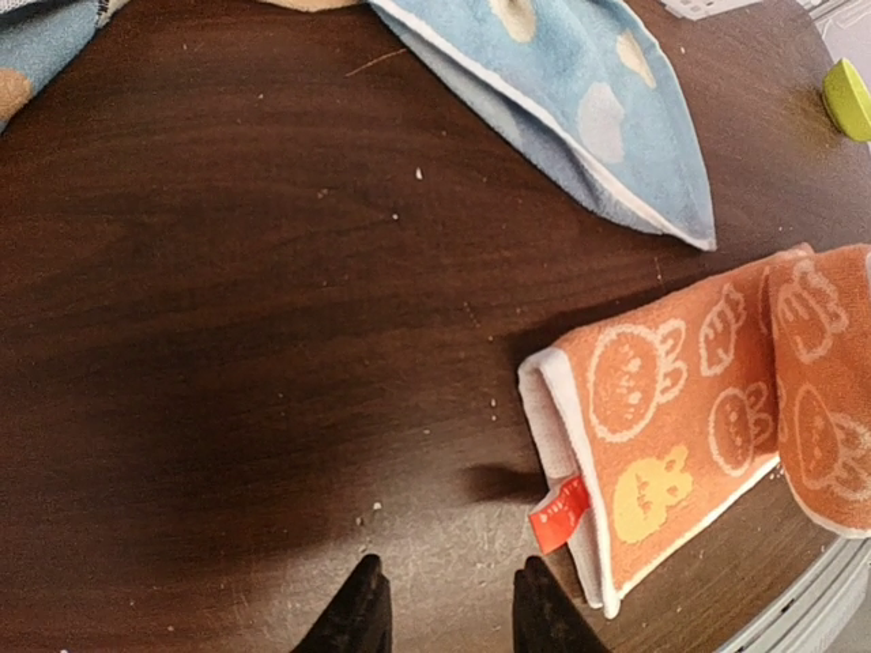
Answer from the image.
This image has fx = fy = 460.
Prompt: How far left/right must the TCP travel to sit in line with the orange towel at pixel (672,402)?
Response: right: 10.4 centimetres

Prompt: Measured only along the gripper's pointing direction, how far away from the fingertips is the light blue spotted towel at pixel (569,78)?
Response: 15.0 centimetres

Prompt: Say the move that gets the fingers lined up with the light blue spotted towel at pixel (569,78).
Response: right: 5.3 centimetres; up: 12.1 centimetres

Prompt: If the gripper moves 19 centimetres in the direction it points, is it still short of the orange towel at pixel (672,402), or not? True or false?
Response: false

